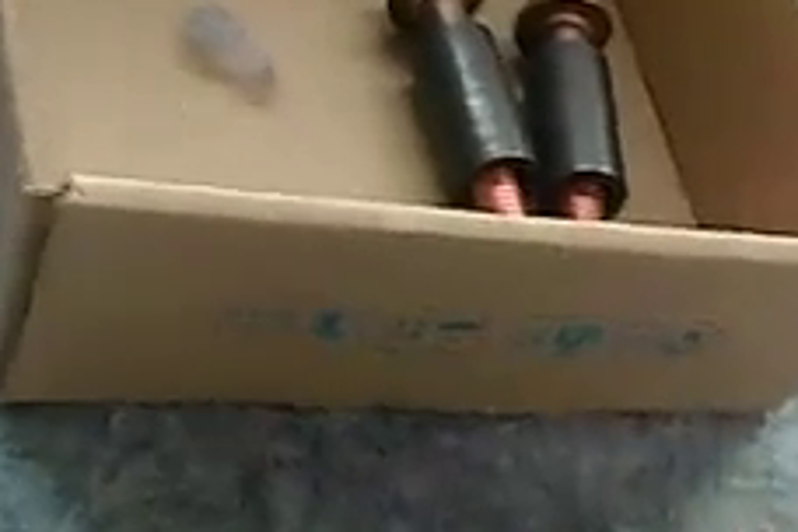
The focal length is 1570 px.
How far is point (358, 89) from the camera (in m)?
0.311
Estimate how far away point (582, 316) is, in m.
0.259
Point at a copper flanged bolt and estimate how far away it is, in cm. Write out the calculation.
Position in the image: (467, 103)
Endpoints: (413, 95), (504, 70)
Apparent size = sqrt((504 - 413)**2 + (95 - 70)**2) = 94 px
Real size ~ 1.8 cm
Depth = focal length * real size / apparent size = 1570 * 1.8 / 94 = 30.1 cm
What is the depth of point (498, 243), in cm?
23.4
